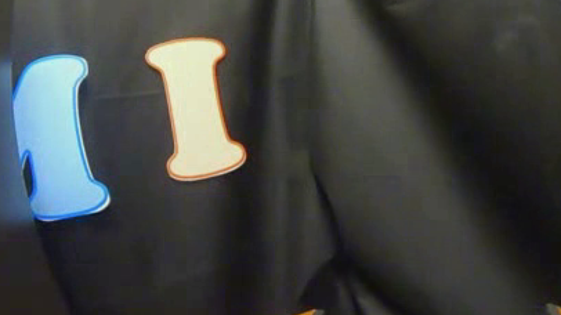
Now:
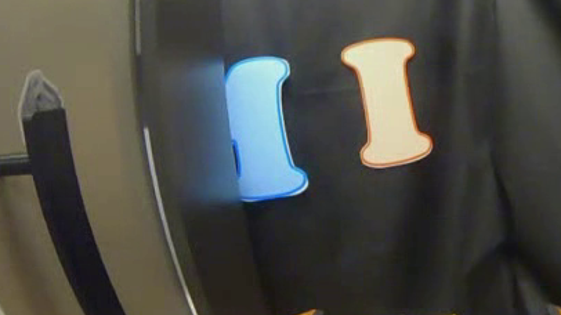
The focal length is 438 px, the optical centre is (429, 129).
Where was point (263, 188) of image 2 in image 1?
[60, 205]
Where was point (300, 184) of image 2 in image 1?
[102, 200]
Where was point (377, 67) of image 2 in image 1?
[184, 69]
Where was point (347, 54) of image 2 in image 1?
[152, 55]
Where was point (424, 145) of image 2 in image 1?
[237, 155]
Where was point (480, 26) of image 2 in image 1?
[295, 27]
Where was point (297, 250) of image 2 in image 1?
[113, 279]
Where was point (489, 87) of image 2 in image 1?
[304, 91]
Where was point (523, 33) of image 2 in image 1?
[339, 31]
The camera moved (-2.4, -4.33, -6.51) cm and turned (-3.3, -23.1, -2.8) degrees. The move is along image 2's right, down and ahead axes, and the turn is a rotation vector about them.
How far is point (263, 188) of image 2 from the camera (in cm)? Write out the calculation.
Match in image 1: (60, 205)
Lens distortion: too large to triangulate
Estimated depth ≈ 77.7 cm
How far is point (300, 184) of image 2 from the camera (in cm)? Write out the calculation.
Match in image 1: (102, 200)
Lens distortion: too large to triangulate
Estimated depth ≈ 81.2 cm
